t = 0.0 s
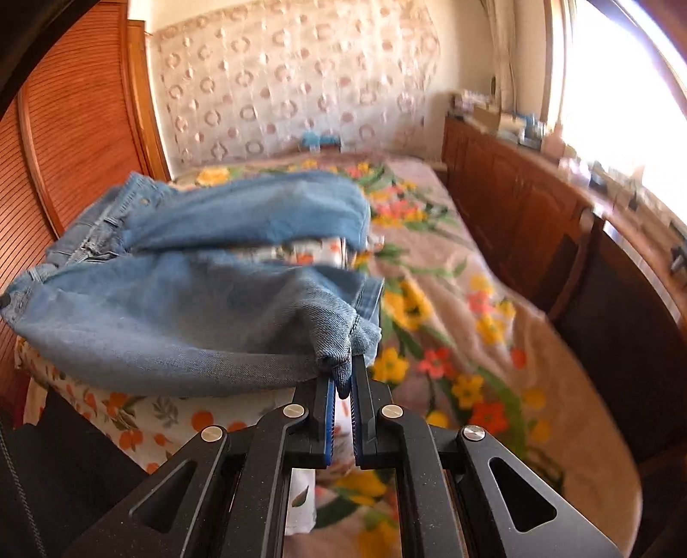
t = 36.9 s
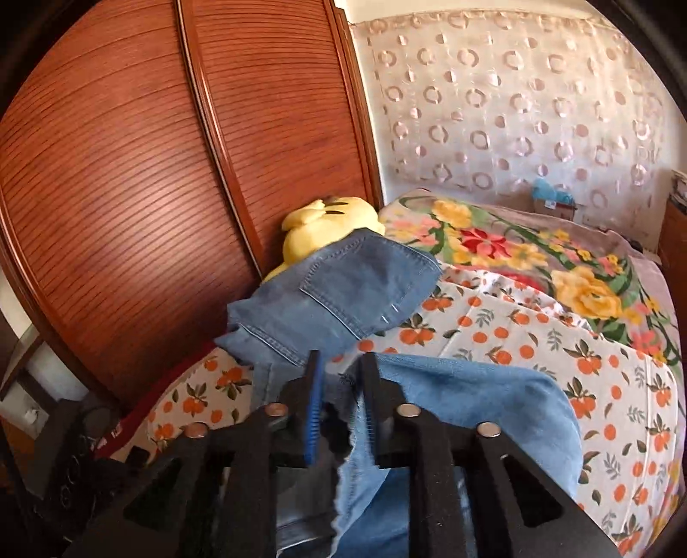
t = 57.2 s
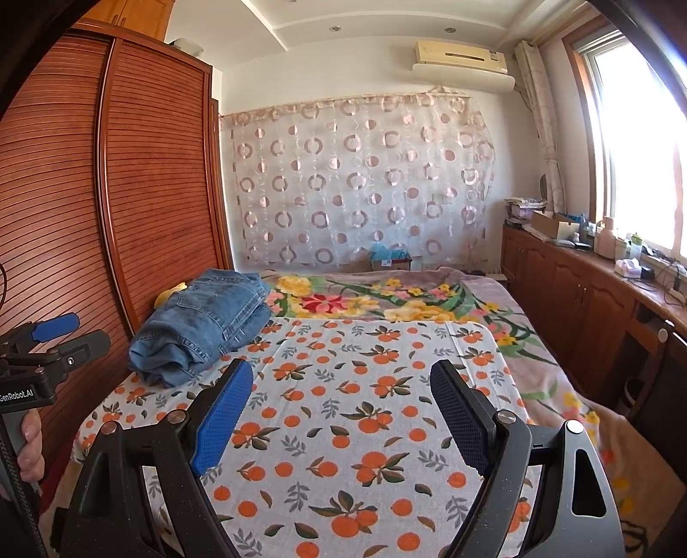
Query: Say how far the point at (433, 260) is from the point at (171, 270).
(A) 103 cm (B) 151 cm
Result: (B) 151 cm
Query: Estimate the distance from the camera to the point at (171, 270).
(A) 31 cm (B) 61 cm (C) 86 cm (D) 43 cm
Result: (C) 86 cm
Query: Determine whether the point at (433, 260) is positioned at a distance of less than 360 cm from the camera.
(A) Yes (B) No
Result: (A) Yes
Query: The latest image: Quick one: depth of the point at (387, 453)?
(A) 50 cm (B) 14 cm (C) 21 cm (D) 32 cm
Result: (C) 21 cm
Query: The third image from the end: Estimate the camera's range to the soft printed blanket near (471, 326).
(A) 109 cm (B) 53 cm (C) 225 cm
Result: (B) 53 cm
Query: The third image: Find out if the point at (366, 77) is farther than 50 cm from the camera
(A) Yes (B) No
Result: (A) Yes
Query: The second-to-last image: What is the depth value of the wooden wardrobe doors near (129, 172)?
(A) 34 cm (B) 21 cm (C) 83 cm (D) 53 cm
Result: (D) 53 cm
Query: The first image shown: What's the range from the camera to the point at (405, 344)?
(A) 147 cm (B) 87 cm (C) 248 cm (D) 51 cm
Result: (D) 51 cm
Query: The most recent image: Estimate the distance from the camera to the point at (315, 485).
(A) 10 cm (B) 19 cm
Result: (B) 19 cm
